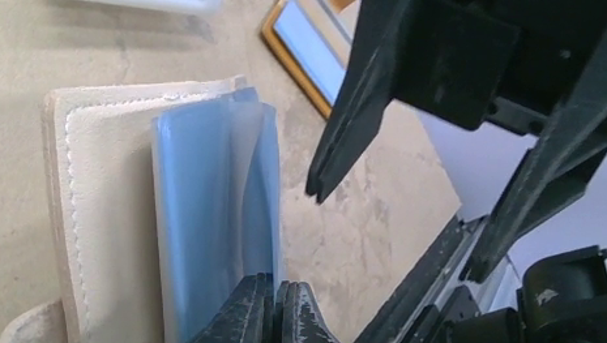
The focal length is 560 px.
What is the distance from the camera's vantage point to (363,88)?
0.610ft

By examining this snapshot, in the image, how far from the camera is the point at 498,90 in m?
0.209

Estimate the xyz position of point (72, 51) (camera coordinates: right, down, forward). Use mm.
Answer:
(-120, -62, 295)

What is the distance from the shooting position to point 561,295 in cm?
41.0

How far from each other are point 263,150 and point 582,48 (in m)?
0.118

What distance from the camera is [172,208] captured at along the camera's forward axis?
0.112 metres

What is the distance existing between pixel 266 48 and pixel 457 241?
326mm

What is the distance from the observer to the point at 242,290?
12.8 centimetres

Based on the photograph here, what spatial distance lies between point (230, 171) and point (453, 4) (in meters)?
0.110

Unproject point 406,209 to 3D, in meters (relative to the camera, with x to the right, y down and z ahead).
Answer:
(0.103, 0.038, 0.556)

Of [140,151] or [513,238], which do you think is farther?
[513,238]

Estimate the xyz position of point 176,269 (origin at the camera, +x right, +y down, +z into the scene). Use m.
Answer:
(-0.026, 0.020, 0.114)

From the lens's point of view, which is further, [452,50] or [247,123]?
[452,50]

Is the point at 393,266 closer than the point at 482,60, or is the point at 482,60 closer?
the point at 482,60

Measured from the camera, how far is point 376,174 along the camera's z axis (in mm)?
533

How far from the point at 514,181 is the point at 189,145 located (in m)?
0.103

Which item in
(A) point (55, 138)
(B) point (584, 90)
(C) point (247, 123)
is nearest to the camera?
(A) point (55, 138)

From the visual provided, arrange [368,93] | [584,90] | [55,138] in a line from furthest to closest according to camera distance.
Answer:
[368,93]
[584,90]
[55,138]

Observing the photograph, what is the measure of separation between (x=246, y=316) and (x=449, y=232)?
558 mm

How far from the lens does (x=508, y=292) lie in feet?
2.221

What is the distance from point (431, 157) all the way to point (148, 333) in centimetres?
58.4

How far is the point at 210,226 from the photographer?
12.6 cm

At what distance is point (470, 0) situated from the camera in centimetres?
20.0
